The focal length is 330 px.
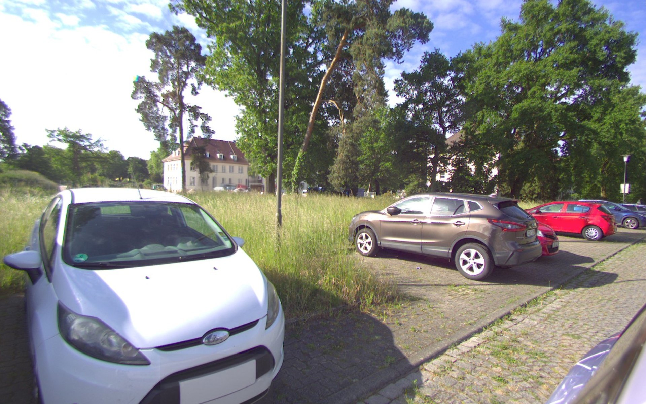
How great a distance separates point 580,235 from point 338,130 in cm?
1965

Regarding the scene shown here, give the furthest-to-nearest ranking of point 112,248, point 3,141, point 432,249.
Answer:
point 3,141 → point 432,249 → point 112,248

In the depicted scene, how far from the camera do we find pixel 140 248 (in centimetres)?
379

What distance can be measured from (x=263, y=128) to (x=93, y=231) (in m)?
31.5

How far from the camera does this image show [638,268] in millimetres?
7546

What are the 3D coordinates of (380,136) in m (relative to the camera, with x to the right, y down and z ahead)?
(10.70, -10.35, 58.38)

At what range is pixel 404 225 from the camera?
738 cm

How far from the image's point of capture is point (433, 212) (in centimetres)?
720

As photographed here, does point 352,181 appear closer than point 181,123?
No

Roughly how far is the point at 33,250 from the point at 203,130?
148 feet

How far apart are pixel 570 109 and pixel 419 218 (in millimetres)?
41952

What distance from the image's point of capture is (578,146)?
3796 centimetres

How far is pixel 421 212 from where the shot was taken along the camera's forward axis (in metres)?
7.22

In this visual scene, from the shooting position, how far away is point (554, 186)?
55.4 m

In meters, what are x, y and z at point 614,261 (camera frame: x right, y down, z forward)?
(7.56, 1.55, 8.55)

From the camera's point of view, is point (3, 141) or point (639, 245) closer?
point (639, 245)

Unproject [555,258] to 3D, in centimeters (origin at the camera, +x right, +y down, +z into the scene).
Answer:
(604, 148, 850)

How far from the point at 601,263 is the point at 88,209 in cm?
1060

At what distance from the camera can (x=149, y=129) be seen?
4266 centimetres

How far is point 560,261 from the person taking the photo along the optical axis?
822 centimetres

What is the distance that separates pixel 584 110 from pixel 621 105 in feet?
31.7

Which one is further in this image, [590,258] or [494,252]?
[590,258]

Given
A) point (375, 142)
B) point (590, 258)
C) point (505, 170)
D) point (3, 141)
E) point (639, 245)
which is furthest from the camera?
point (3, 141)
